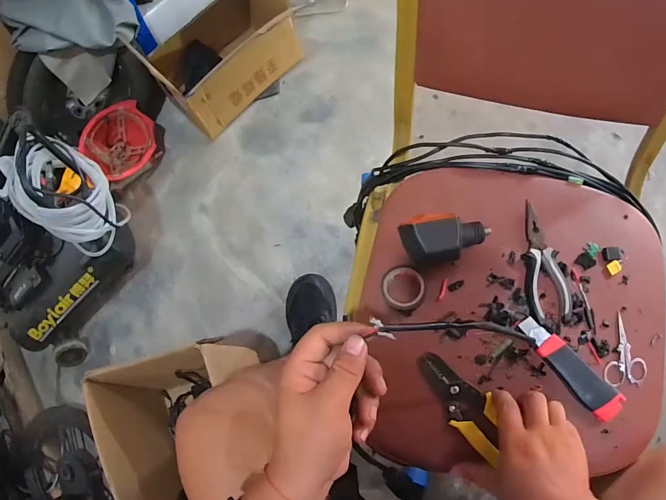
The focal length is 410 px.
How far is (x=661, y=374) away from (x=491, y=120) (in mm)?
810

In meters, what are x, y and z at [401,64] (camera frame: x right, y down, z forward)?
(0.075, -0.223, 0.449)

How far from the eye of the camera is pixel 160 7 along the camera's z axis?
3.315 feet

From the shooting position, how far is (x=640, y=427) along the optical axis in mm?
338

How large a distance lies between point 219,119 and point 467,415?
3.314 feet

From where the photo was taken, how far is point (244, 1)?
3.594 ft

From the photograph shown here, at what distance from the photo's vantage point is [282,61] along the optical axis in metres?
1.120

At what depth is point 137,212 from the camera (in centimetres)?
111.1

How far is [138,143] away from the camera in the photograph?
3.840 feet

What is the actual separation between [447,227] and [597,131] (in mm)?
878

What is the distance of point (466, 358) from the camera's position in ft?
1.369

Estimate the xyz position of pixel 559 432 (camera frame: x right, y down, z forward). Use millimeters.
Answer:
(196, 181, 311)

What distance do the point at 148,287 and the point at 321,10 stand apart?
102.0 cm

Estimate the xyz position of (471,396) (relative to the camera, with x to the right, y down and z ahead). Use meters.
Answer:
(0.138, 0.160, 0.398)

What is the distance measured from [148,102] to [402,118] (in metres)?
1.016

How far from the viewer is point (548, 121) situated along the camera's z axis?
99.1 centimetres

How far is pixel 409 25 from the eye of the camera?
40.2 centimetres
